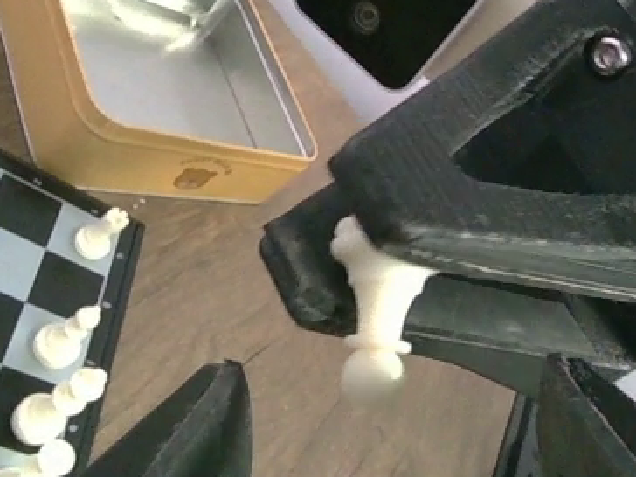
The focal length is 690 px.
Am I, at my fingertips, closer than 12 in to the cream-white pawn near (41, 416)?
Yep
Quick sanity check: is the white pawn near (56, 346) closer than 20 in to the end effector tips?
Yep
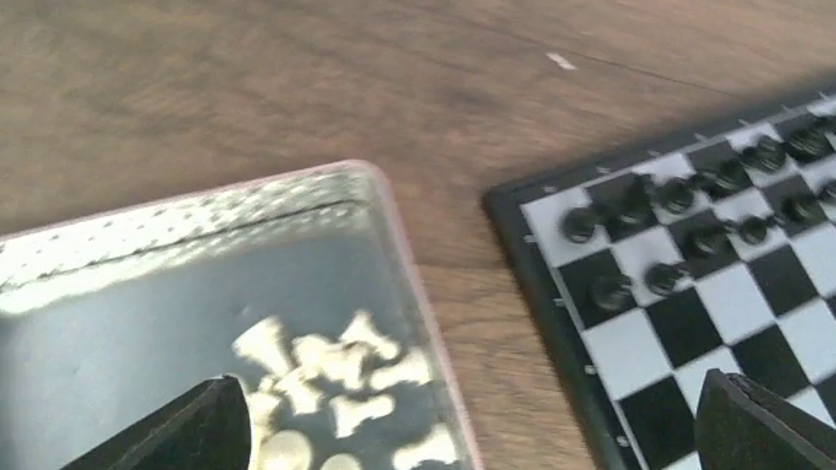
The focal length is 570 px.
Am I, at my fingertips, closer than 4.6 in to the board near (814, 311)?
Nope
